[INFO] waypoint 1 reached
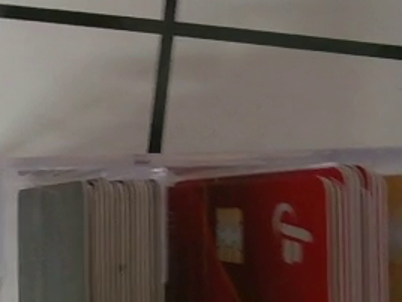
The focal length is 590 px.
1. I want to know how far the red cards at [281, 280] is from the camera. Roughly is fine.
106mm.
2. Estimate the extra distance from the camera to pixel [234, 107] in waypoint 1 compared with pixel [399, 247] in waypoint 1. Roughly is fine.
58mm.
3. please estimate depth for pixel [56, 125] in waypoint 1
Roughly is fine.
161mm.
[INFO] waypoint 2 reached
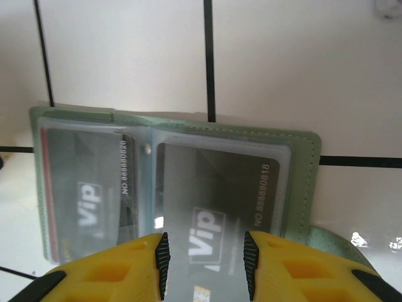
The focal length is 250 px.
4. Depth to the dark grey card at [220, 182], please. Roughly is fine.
108mm.
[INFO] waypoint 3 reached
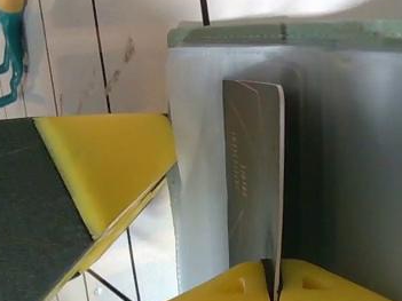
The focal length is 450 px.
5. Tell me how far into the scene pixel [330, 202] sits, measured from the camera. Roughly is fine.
95mm.
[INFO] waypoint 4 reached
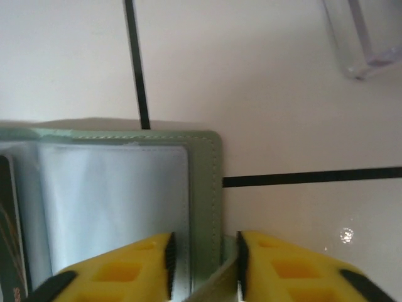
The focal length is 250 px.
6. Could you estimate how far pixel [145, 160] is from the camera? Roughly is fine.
90mm.
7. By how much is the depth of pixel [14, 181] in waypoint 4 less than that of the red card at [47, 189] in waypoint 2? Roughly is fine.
45mm.
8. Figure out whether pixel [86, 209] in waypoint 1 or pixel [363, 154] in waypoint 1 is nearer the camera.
Pixel [86, 209] in waypoint 1.
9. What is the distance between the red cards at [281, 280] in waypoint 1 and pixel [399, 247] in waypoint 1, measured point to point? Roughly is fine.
22mm.
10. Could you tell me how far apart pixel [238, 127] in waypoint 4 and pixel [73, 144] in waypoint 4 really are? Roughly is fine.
63mm.
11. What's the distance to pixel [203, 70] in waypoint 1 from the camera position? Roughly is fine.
168mm.
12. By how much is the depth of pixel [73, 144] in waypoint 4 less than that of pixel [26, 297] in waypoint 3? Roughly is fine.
28mm.
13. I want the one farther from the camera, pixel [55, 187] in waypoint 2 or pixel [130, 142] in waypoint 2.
Pixel [55, 187] in waypoint 2.
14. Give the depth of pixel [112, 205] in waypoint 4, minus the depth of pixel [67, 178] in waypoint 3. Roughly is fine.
-30mm.
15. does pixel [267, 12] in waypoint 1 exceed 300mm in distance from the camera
No.
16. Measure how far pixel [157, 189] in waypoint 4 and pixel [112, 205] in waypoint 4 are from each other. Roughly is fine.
20mm.
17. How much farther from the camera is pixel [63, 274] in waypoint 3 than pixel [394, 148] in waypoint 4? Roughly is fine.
43mm.
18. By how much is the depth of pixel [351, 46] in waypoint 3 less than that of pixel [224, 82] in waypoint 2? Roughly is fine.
20mm.
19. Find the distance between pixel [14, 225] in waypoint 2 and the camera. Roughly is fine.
184mm.
